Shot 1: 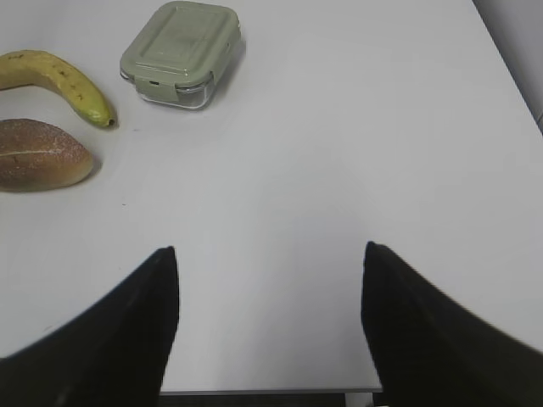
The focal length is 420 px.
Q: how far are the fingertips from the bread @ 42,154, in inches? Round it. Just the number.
13
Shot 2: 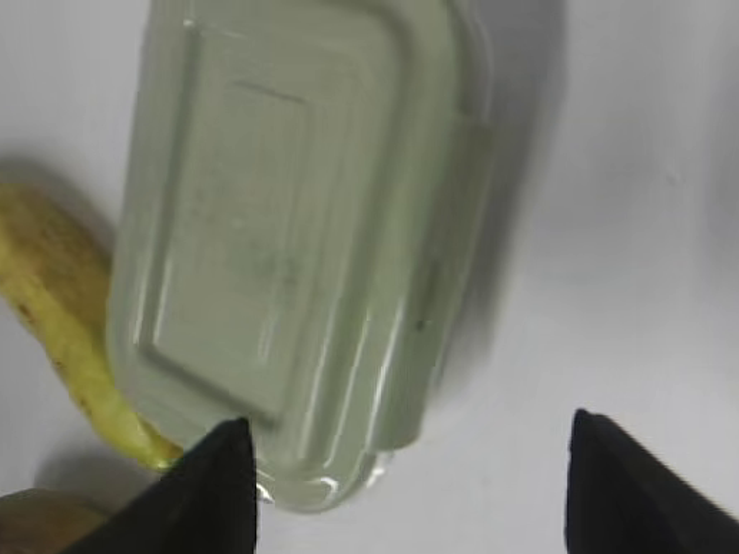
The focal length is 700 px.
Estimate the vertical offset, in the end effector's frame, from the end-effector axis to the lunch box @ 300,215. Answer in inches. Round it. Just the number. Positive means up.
1
